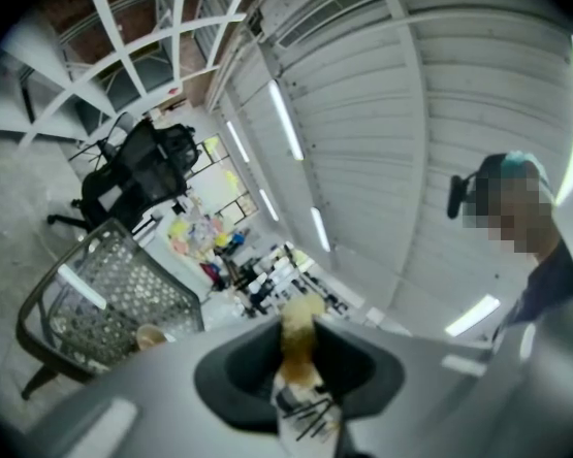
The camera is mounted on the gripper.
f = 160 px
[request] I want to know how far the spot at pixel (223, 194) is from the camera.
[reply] 5.396 m
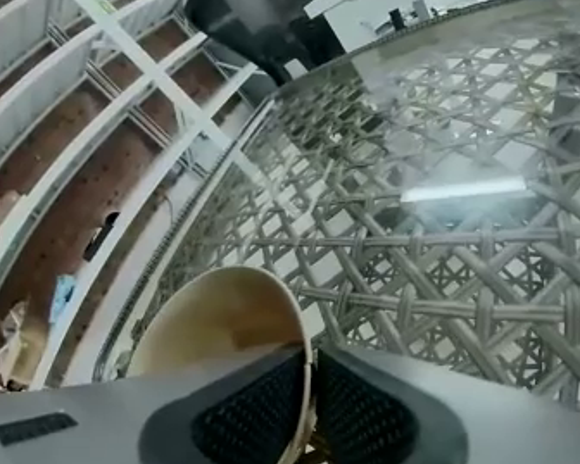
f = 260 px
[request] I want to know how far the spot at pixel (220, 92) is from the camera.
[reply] 1.820 m
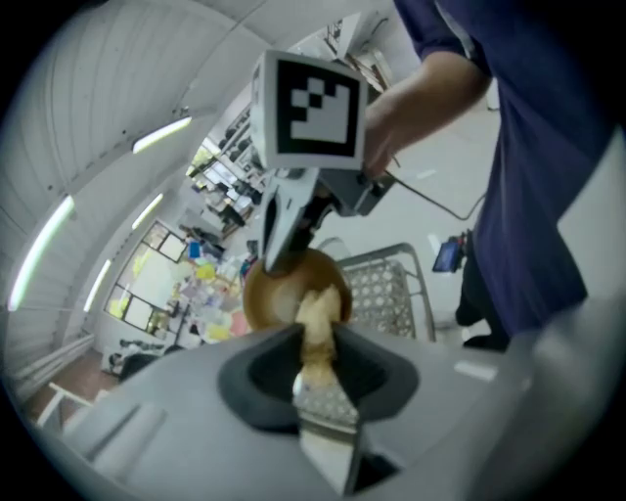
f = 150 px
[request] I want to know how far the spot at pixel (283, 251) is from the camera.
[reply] 0.135 m
